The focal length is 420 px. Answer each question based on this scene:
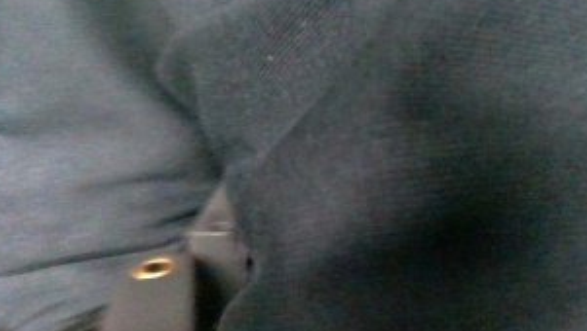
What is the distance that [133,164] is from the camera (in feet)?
0.372

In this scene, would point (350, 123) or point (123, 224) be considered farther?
point (123, 224)

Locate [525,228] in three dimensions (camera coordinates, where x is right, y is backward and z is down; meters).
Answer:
(0.033, -0.057, 0.009)

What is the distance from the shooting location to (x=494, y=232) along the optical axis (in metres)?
0.058

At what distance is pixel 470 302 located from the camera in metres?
0.058

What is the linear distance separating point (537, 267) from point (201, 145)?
82 mm

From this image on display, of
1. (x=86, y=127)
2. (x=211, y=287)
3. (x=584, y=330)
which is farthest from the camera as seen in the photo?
(x=86, y=127)

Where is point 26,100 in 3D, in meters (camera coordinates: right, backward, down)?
(-0.073, -0.121, -0.018)

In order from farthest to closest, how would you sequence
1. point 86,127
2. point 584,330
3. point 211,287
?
point 86,127 > point 211,287 > point 584,330

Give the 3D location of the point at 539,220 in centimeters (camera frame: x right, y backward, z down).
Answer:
(3.5, -5.7, 0.8)

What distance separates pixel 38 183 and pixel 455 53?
0.358 feet

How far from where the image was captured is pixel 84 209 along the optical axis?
114 millimetres

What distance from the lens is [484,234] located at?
0.058 meters

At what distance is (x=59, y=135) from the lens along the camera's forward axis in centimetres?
11.8

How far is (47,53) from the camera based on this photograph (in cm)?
12.3

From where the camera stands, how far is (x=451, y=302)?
2.28 inches

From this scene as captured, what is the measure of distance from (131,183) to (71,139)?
0.069ft

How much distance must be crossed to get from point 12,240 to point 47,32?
5.8 cm

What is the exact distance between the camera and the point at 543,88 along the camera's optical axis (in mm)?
56

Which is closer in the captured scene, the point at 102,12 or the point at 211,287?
the point at 211,287

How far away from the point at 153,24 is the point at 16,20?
1.91 inches

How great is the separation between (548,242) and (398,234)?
0.022 m

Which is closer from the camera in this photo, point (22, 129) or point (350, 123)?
point (350, 123)
